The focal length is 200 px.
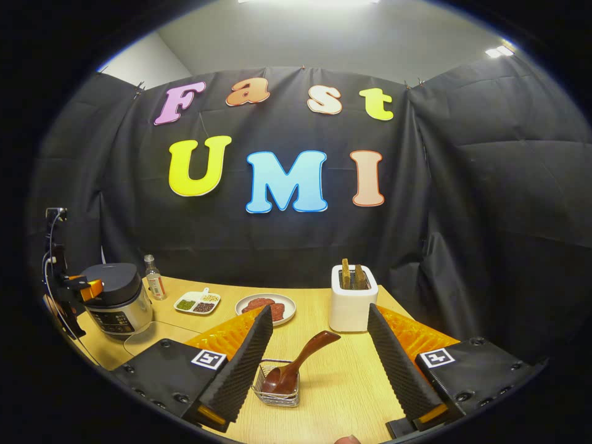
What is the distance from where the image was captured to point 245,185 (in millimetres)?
860

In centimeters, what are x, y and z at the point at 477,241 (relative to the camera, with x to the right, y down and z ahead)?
(70.2, 8.4, 52.3)

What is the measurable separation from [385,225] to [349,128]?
1.950 ft

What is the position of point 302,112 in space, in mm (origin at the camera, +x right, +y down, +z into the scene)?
(14, -624, 855)

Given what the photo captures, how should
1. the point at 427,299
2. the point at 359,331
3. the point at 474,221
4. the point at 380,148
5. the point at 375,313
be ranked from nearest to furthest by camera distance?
1. the point at 375,313
2. the point at 359,331
3. the point at 474,221
4. the point at 427,299
5. the point at 380,148

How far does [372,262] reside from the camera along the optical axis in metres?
0.94

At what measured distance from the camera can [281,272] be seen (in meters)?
0.90

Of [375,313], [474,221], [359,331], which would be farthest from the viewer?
[474,221]

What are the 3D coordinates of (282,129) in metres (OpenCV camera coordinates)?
(-0.079, -0.504, 0.855)

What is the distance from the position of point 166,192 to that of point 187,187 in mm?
130

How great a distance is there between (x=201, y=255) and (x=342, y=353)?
766mm

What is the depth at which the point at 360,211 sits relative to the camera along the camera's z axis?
905mm

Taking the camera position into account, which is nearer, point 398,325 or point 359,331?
point 398,325

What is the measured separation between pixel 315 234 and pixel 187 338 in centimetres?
71.3

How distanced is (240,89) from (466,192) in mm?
1252

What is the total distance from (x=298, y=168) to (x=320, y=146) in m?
0.17

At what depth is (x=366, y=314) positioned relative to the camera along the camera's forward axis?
0.43 metres

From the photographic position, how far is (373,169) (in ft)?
2.90

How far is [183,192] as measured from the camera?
817 millimetres

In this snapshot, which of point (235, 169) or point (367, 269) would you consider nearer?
point (367, 269)

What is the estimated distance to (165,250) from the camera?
83.4 cm

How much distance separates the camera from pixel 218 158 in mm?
824
